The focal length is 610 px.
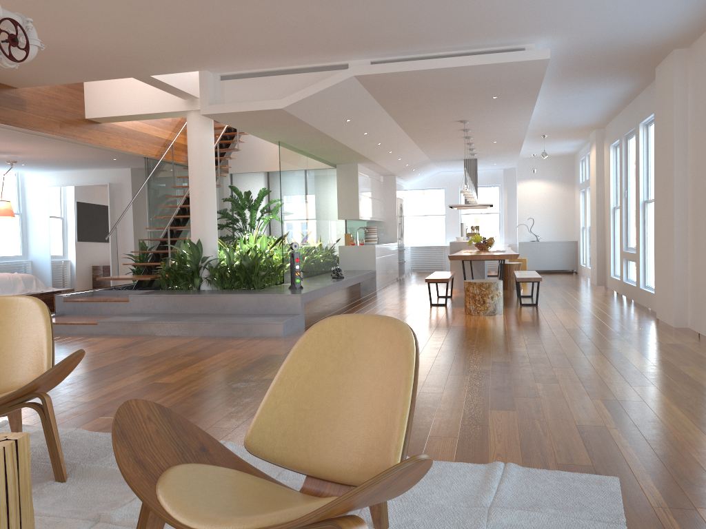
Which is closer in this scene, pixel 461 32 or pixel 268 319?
pixel 461 32

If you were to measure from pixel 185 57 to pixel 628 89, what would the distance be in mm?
5319

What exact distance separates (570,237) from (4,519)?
1431 cm

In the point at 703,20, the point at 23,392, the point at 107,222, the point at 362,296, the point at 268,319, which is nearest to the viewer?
the point at 23,392

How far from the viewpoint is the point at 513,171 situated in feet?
49.4

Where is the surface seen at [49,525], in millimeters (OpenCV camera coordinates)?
(-1053, 909, 2124)

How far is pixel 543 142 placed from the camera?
39.0 ft

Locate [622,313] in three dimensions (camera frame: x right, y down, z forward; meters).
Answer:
(3.14, 0.57, 7.11)

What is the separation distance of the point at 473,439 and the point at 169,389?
6.98ft

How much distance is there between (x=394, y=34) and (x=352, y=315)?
3.91 meters

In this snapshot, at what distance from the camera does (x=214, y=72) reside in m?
6.30

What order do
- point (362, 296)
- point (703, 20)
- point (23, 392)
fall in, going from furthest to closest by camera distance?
1. point (362, 296)
2. point (703, 20)
3. point (23, 392)

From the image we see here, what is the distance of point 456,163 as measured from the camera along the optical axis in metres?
13.6

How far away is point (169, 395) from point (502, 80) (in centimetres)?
447

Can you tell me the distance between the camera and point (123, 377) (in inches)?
175

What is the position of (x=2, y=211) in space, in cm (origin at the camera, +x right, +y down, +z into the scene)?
(-506, -77, 883)

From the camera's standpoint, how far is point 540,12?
481 centimetres

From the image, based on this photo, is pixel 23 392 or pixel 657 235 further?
pixel 657 235

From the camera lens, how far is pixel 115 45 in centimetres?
535

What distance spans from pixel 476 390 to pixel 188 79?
5.20m

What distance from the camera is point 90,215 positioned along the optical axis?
11421 millimetres

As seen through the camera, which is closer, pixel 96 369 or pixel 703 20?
pixel 96 369

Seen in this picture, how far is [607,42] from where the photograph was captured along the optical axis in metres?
5.62
